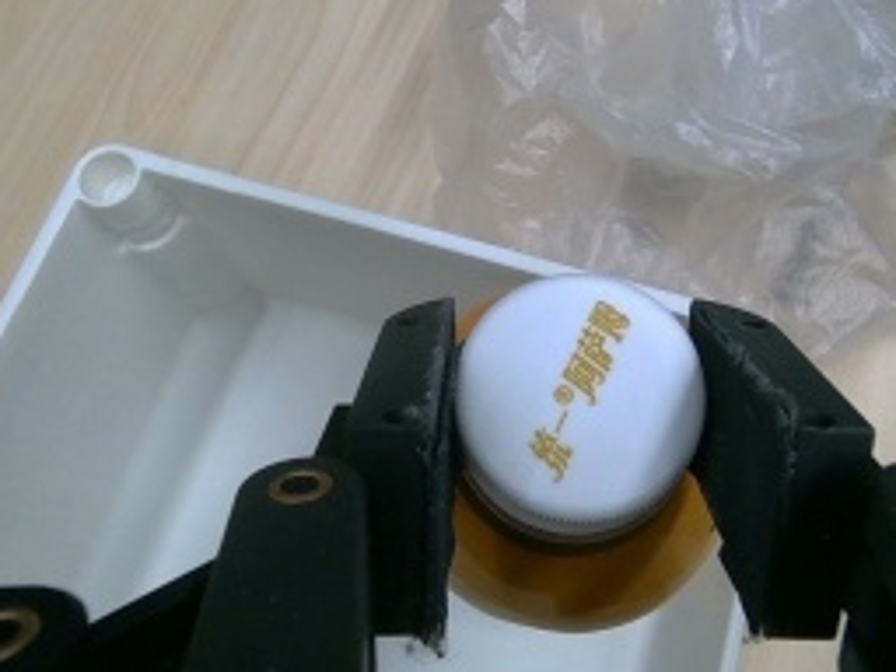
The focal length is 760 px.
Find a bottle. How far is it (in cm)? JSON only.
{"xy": [586, 533], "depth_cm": 9.1}
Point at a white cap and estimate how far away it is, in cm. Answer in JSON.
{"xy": [582, 376], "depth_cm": 9.0}
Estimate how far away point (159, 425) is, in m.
0.26
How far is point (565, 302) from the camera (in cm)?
9.3
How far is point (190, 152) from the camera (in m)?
0.30
